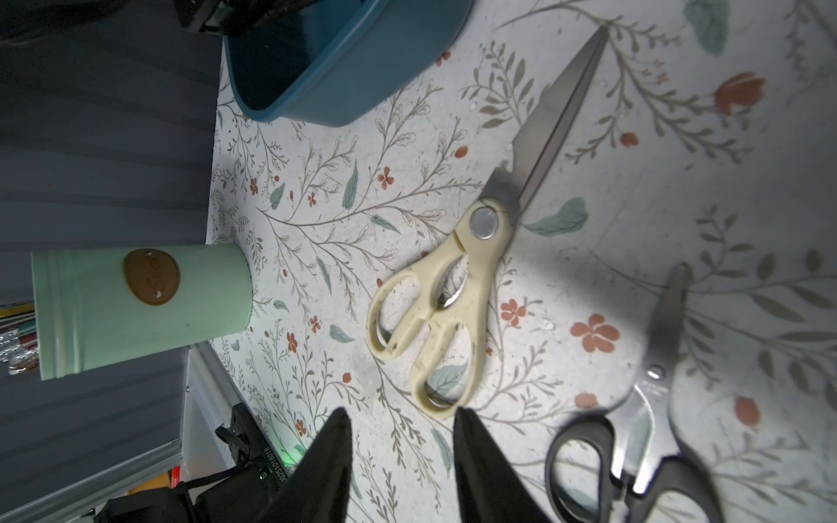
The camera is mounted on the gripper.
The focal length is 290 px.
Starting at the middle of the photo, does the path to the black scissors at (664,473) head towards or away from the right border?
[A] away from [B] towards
[B] towards
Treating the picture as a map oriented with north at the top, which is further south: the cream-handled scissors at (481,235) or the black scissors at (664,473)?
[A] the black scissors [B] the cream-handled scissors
[A] the black scissors
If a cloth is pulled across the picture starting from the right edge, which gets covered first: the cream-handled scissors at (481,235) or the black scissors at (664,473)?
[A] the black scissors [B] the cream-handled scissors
[A] the black scissors
